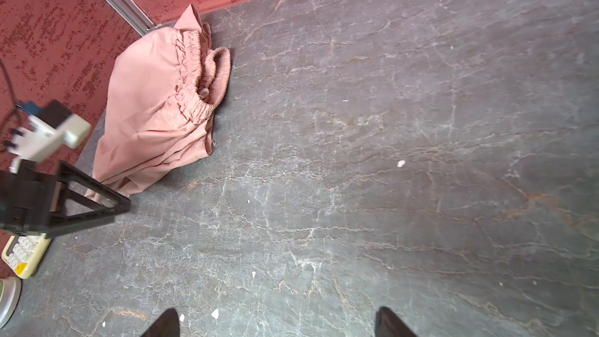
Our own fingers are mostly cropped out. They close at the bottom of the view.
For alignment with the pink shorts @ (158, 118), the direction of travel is left.
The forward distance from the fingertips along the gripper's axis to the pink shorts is 14.1 inches.
